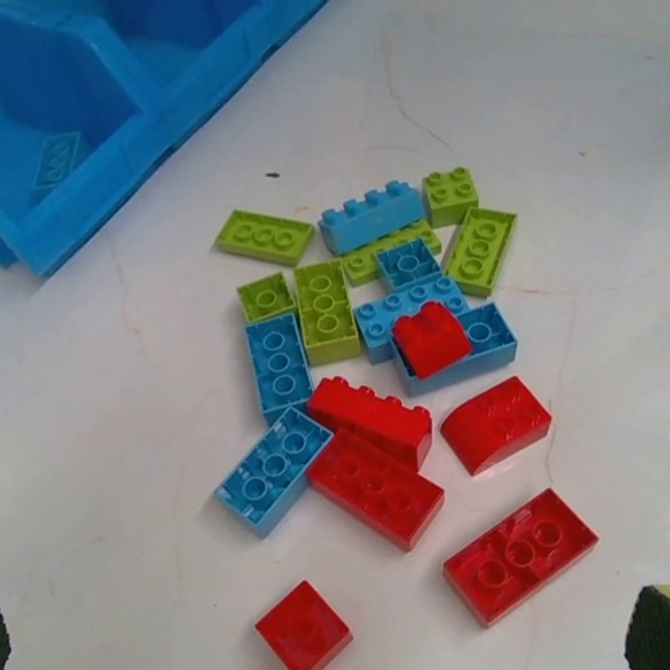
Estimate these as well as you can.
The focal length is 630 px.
left/right shift for the light blue brick at (352, 225) (cm; use signs: + is left)	-2.9
